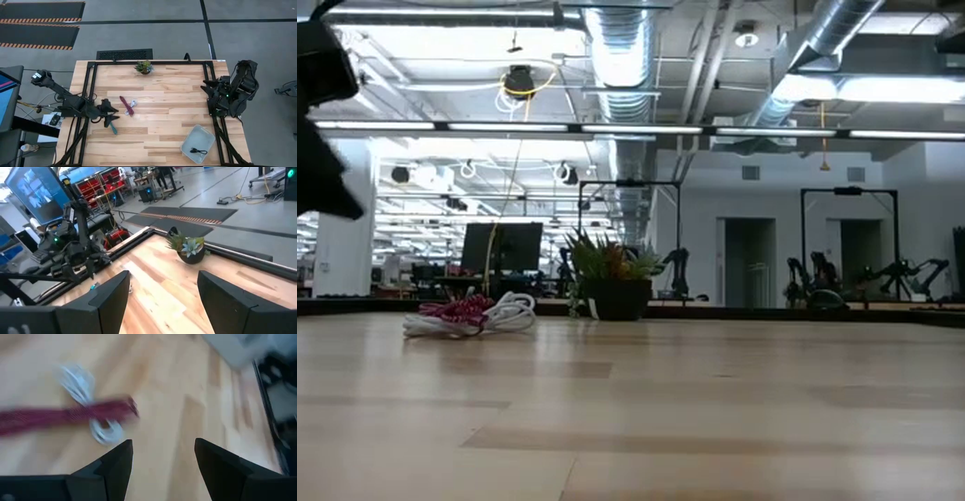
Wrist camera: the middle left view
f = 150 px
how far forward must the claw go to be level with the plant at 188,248 38.5 cm.
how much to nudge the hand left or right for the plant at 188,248 Right 12.1 cm.
